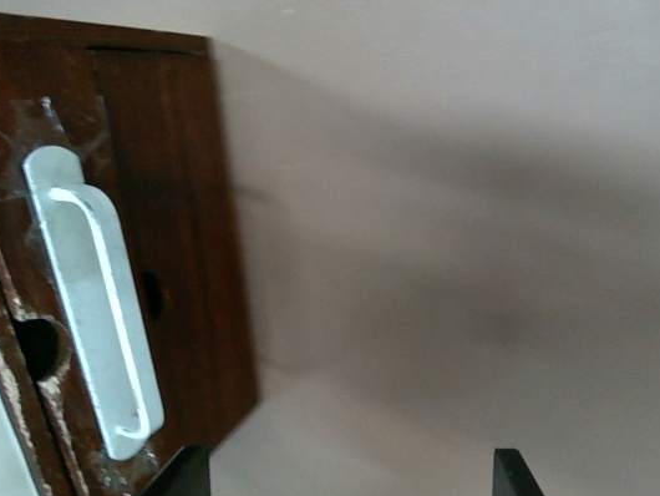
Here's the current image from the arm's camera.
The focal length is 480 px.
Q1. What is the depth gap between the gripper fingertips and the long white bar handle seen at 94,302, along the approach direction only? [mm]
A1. 147 mm more.

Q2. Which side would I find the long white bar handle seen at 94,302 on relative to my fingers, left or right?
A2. From what I can see, left.

